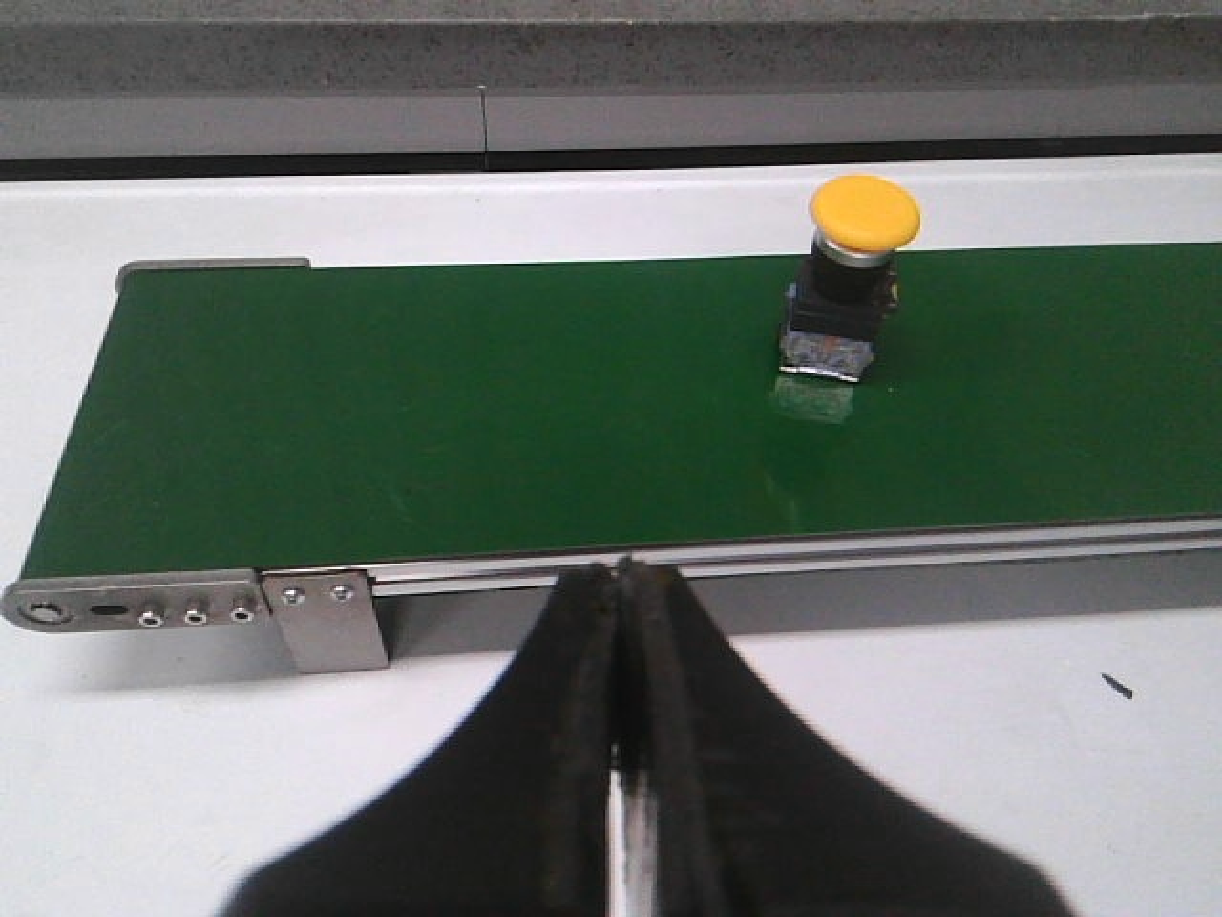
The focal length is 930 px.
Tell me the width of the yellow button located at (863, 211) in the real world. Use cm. 3.9 centimetres or so.
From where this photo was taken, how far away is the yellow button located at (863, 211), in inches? It's 13.5 inches away.
